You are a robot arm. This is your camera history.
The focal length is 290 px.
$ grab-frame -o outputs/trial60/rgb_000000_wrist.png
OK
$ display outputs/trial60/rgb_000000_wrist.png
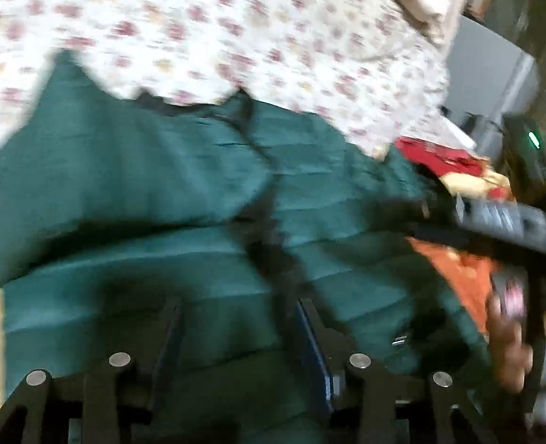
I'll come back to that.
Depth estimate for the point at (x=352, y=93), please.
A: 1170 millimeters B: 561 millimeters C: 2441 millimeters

B

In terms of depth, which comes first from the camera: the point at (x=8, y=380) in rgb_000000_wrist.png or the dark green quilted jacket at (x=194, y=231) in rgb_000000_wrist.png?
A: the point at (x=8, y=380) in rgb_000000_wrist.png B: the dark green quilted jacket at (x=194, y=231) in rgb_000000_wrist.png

A

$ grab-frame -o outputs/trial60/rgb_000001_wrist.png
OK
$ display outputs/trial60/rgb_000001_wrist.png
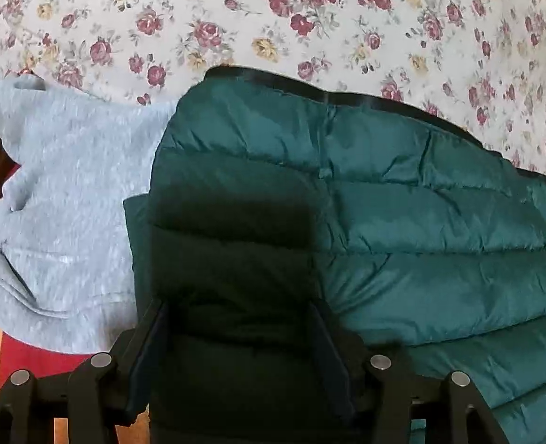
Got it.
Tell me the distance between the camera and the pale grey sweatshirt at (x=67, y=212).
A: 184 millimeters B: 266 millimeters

A

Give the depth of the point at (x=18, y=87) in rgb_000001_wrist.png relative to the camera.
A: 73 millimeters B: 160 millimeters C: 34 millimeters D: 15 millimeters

B

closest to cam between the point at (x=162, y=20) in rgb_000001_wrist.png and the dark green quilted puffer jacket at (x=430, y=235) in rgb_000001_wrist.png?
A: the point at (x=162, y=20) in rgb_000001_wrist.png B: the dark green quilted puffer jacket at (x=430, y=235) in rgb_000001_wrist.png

B

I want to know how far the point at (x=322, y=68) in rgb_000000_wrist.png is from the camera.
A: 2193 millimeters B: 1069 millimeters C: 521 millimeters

C

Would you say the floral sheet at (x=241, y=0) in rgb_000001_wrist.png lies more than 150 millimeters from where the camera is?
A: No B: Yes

B

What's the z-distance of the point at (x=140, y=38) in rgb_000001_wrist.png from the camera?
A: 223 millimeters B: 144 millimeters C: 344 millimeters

A

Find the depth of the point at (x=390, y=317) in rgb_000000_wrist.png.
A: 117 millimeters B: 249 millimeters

B

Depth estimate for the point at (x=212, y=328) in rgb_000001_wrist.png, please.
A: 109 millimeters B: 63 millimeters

A

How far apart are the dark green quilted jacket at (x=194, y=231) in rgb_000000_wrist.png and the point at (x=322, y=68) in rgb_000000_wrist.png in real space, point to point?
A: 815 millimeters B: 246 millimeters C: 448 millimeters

C

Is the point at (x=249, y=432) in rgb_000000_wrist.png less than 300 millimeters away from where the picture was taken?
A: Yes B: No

A

